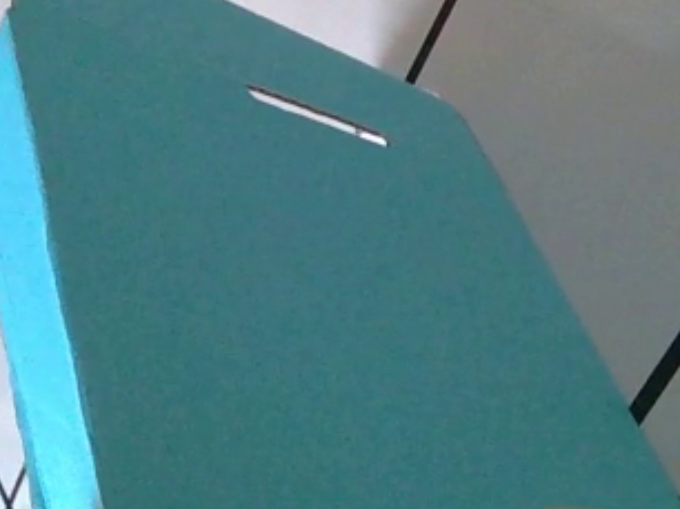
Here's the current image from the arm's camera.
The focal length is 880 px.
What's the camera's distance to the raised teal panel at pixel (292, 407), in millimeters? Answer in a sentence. The distance between the lens and the raised teal panel at pixel (292, 407) is 115 mm.
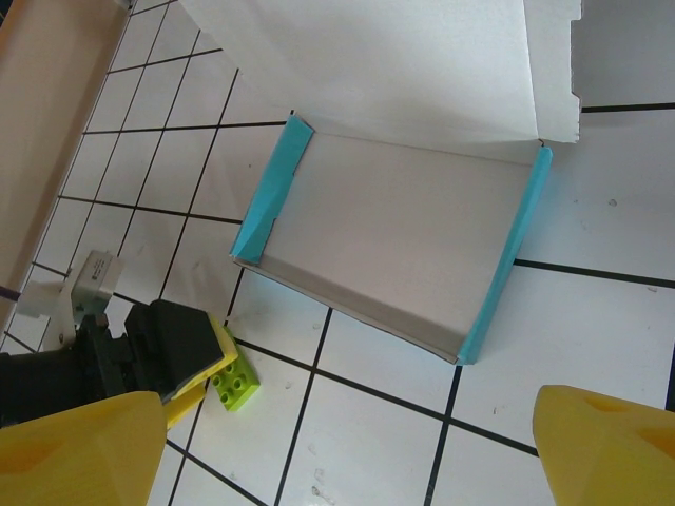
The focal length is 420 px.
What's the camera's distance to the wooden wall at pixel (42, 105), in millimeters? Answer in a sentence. The distance between the lens and the wooden wall at pixel (42, 105) is 644 mm.
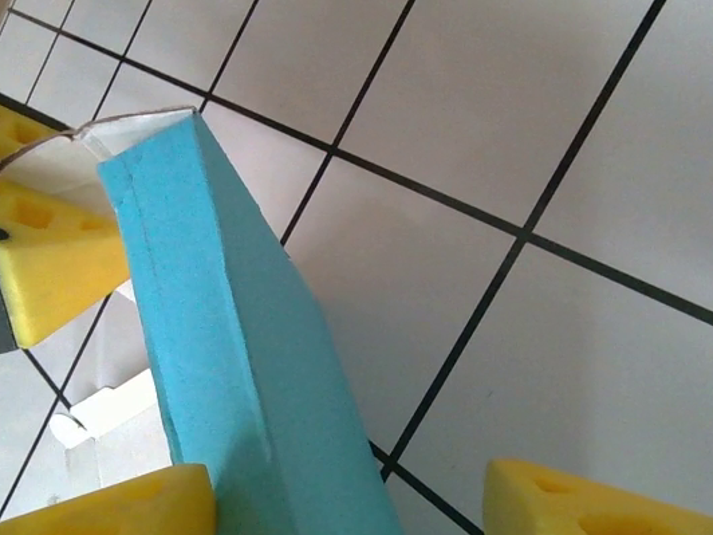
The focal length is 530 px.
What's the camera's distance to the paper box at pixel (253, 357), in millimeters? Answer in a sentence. The distance between the lens and the paper box at pixel (253, 357) is 98 mm.
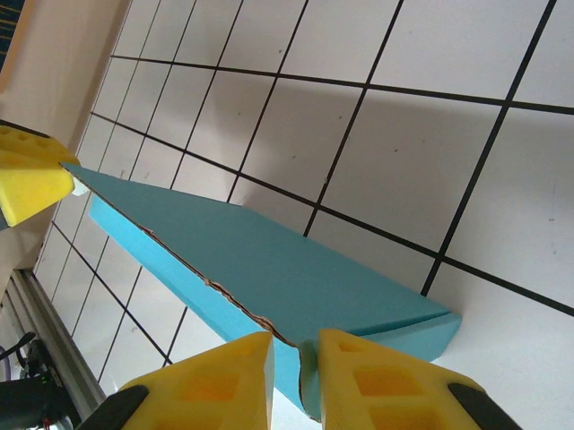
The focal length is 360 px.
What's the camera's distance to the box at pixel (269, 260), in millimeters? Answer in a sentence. The distance between the lens and the box at pixel (269, 260) is 176 mm.
